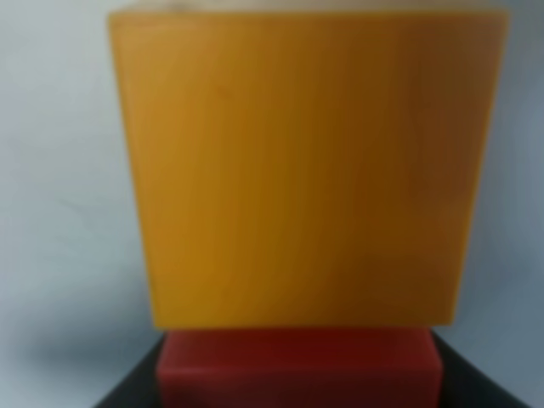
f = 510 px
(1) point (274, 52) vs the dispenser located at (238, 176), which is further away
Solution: I don't see the dispenser anywhere in the frame.
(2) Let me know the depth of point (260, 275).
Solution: Roughly 3 in.
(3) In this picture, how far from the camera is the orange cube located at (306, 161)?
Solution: The camera is 3 in from the orange cube located at (306, 161).
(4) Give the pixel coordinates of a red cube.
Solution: (297, 365)
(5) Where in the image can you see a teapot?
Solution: I don't see the teapot anywhere in the frame.
